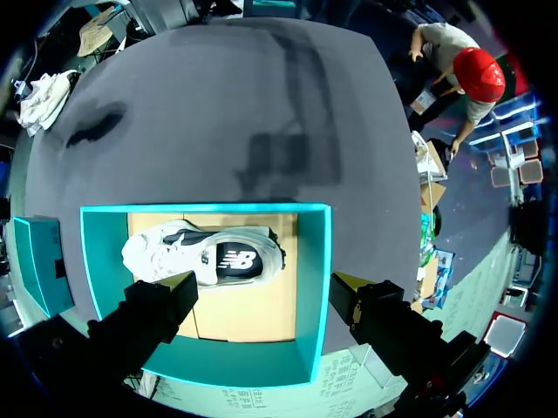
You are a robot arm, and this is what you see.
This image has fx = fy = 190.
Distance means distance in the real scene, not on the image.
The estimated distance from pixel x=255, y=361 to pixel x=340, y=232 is 31 centimeters.
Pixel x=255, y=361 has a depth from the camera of 26 centimeters.
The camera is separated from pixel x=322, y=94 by 35 centimeters.
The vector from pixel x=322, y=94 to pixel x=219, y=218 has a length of 35 centimeters.
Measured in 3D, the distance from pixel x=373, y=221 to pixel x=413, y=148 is 26 centimeters.
